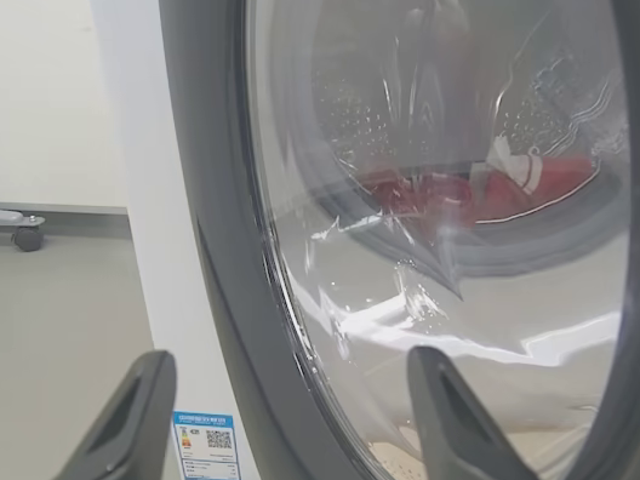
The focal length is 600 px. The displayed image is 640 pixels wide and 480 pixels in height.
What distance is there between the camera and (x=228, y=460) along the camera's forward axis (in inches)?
22.06

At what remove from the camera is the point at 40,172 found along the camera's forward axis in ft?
3.52

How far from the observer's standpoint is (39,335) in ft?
2.83

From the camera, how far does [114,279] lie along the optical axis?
100.0cm

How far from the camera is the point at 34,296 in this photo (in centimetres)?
95.2

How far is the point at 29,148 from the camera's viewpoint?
3.454 feet

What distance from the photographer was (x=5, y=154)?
1.06 m

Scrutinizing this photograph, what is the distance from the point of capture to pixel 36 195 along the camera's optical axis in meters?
1.10

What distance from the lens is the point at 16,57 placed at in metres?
0.97

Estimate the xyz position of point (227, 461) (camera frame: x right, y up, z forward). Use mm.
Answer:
(-90, -214, 562)
